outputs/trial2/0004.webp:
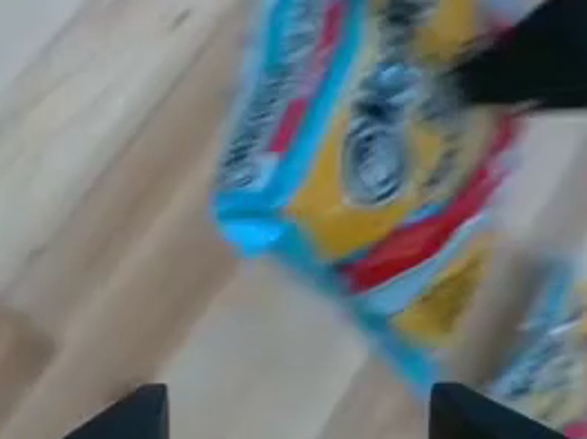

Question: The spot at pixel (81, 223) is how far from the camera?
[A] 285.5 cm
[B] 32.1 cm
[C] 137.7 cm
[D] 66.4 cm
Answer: B

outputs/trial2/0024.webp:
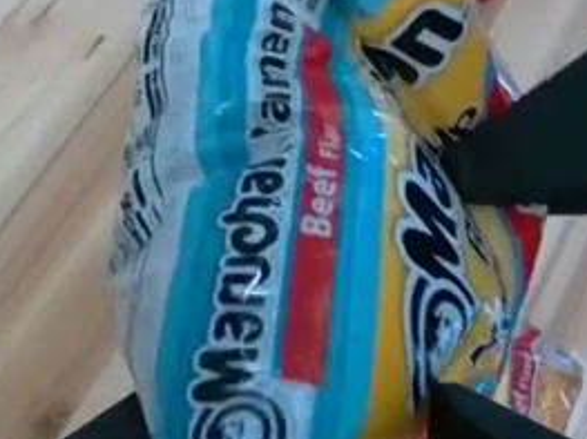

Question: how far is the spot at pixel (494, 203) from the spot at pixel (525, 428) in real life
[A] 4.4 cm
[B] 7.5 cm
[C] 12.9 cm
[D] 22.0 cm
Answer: B

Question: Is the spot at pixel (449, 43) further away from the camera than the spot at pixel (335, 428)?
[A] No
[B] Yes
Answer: B

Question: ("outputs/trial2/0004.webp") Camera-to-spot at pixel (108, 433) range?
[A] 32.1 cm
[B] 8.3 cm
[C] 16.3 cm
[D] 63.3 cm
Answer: B

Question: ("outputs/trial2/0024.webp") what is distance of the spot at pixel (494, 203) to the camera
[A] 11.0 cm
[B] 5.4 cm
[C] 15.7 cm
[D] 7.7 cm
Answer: C

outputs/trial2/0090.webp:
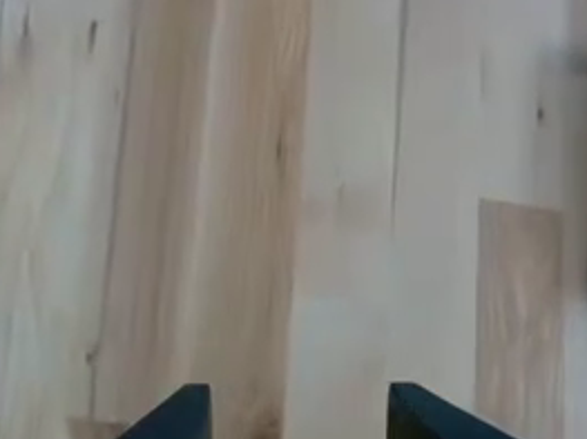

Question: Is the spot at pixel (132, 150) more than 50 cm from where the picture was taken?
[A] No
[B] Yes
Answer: A

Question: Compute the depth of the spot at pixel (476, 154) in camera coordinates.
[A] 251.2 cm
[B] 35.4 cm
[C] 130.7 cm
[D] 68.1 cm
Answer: B

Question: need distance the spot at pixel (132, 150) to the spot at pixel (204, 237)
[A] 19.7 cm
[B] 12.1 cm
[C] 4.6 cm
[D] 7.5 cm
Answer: C

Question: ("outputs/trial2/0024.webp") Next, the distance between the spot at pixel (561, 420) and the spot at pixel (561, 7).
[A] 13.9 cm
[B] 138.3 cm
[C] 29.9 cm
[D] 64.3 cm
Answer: C

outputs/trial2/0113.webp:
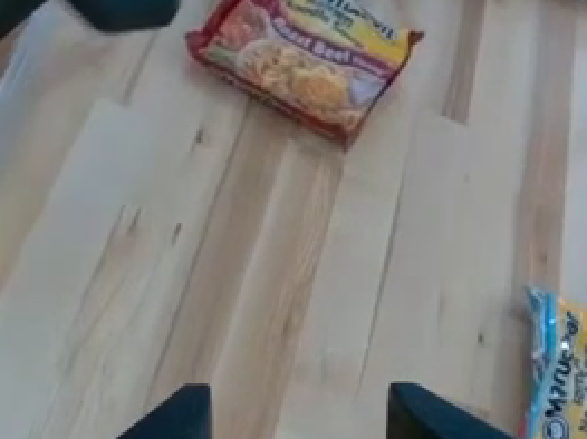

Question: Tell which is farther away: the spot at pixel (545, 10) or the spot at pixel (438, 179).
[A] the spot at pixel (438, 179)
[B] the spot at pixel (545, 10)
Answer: B

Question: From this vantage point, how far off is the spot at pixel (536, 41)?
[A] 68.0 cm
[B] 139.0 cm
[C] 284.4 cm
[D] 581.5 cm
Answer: A

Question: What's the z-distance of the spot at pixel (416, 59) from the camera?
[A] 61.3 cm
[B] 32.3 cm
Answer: A

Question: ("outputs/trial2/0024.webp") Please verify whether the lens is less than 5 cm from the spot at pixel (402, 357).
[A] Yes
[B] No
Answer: B

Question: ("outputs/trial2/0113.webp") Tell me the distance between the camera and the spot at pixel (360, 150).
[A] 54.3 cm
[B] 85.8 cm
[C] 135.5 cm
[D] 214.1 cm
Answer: A

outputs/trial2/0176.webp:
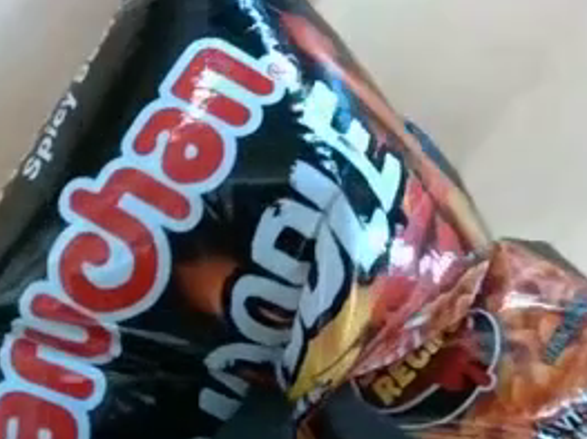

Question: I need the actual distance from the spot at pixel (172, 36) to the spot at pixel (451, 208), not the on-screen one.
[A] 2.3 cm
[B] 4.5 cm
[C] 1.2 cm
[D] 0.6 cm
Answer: B

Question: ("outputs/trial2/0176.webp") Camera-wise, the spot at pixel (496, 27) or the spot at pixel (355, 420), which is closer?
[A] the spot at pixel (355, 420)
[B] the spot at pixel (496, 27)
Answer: A

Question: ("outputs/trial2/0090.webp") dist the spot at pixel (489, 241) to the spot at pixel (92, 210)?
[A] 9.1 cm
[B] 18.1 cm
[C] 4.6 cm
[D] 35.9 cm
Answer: B

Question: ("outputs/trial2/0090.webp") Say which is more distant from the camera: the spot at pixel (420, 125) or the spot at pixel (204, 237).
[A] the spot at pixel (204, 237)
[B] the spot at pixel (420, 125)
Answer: B

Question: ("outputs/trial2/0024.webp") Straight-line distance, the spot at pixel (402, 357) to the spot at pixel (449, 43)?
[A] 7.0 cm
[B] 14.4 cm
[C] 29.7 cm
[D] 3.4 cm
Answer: A

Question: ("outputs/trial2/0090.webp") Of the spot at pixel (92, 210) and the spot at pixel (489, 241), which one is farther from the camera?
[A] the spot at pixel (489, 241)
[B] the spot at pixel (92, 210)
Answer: A

